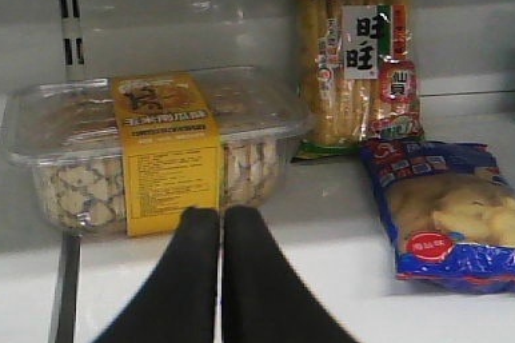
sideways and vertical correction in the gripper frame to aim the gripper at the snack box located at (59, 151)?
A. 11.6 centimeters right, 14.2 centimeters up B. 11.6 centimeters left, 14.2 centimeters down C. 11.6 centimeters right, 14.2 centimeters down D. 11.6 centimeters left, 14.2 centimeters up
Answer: B. 11.6 centimeters left, 14.2 centimeters down
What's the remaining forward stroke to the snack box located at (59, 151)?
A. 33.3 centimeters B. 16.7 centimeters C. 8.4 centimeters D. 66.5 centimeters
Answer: A. 33.3 centimeters
